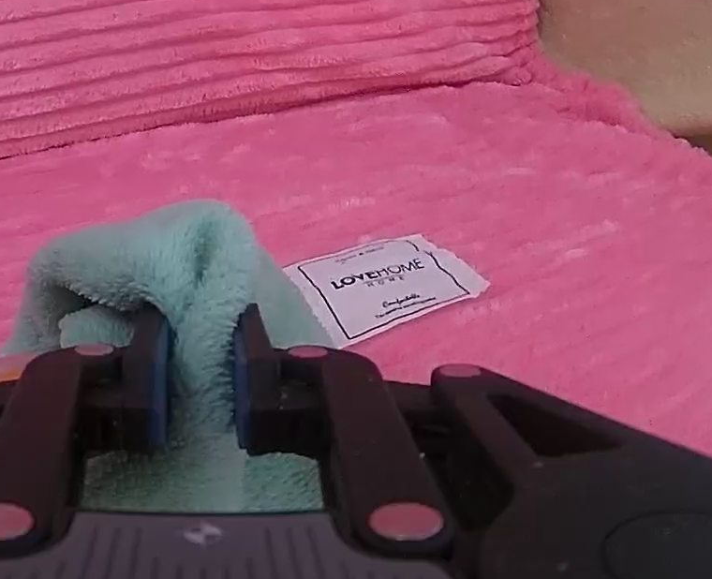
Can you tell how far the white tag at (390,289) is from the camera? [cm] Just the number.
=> 35.0
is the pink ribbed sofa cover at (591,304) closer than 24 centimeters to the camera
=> no
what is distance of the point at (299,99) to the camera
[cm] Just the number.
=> 56.8
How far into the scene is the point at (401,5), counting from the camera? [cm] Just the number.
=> 58.0
